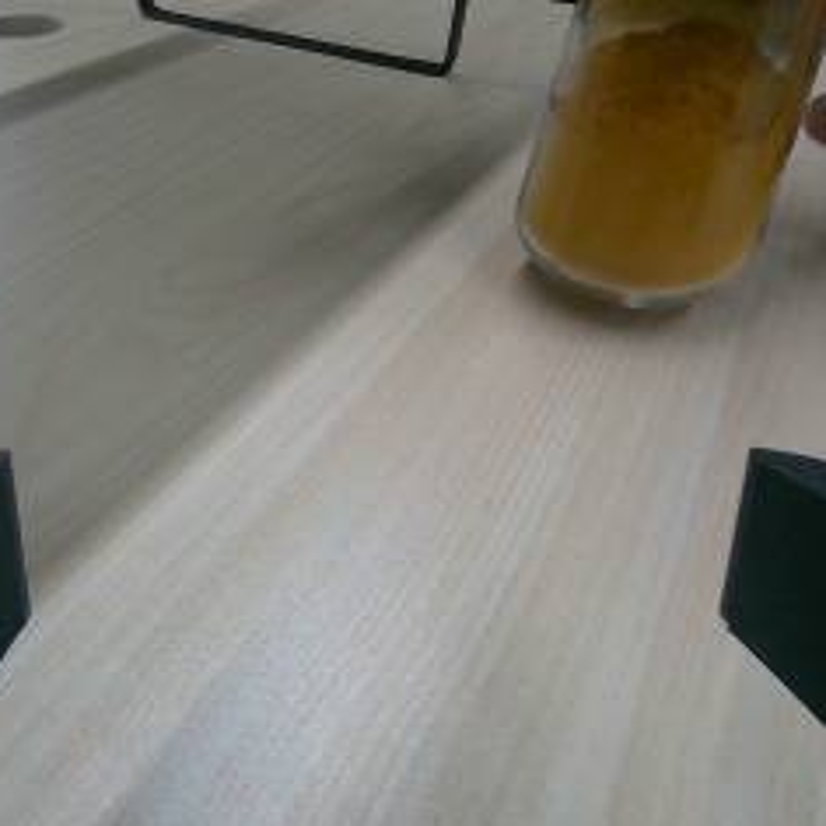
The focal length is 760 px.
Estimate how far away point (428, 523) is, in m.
0.201
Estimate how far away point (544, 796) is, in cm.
14.9
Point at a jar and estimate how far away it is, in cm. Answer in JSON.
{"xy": [666, 148], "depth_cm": 22.3}
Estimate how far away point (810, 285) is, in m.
0.299
